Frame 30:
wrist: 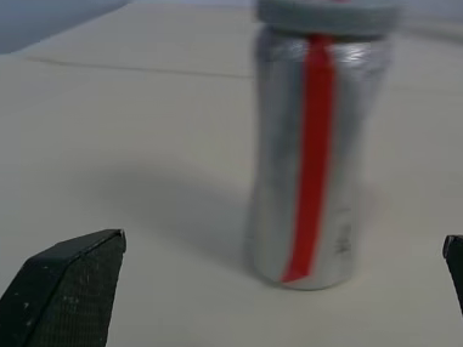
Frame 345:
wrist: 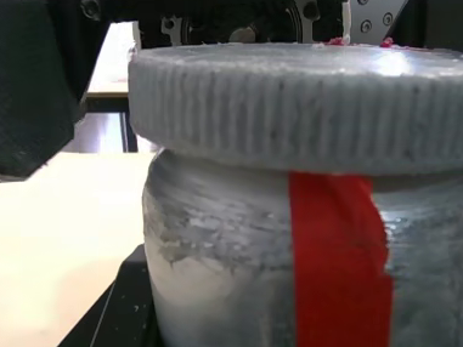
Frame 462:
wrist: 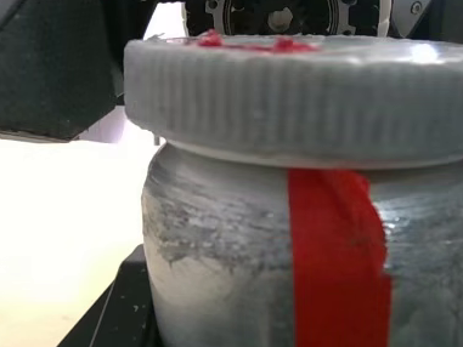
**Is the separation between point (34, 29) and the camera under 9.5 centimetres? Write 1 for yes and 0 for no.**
1

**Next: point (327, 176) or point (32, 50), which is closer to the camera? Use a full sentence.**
Point (327, 176) and point (32, 50) differ in depth, and the closer of them is point (327, 176).

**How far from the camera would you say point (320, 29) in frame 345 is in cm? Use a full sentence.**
Relative to the camera, point (320, 29) in frame 345 sits at a depth of 11.9 centimetres.

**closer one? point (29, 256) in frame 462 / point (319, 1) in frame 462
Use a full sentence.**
Of point (319, 1) in frame 462 and point (29, 256) in frame 462, the one nearer the lens is point (319, 1) in frame 462.

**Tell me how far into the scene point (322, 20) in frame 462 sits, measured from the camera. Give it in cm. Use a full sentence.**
The distance from the camera to point (322, 20) in frame 462 is 13.0 centimetres.

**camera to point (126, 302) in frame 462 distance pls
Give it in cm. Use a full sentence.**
Looking through the camera, point (126, 302) in frame 462 is about 6.8 centimetres away.

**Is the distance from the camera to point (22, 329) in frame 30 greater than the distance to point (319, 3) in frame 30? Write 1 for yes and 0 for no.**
0

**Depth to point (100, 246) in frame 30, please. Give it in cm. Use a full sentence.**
From the lens, point (100, 246) in frame 30 is about 8.9 centimetres away.

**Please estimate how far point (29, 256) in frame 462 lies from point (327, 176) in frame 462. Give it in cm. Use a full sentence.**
Point (327, 176) in frame 462 lies at a distance from point (29, 256) in frame 462 of about 35.2 centimetres.

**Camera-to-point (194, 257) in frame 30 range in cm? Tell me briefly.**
The scene depth at point (194, 257) in frame 30 is 18.8 centimetres.

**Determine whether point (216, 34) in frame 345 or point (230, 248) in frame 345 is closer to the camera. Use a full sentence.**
Between point (230, 248) in frame 345 and point (216, 34) in frame 345, the nearer to the camera turns out to be point (230, 248) in frame 345.

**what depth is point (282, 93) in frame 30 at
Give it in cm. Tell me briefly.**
Point (282, 93) in frame 30 is at a depth of 15.9 centimetres.

